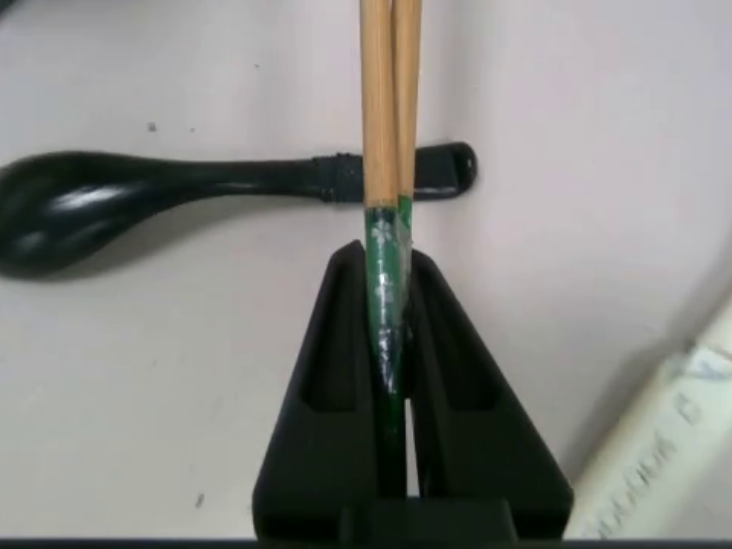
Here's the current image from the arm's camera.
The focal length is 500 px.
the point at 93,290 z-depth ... 16.4 cm
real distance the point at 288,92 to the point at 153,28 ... 5.9 cm
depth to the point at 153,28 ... 18.8 cm
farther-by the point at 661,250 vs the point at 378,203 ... 9.5 cm
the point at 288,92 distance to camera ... 18.7 cm
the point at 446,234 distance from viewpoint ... 18.1 cm
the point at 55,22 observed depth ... 18.5 cm
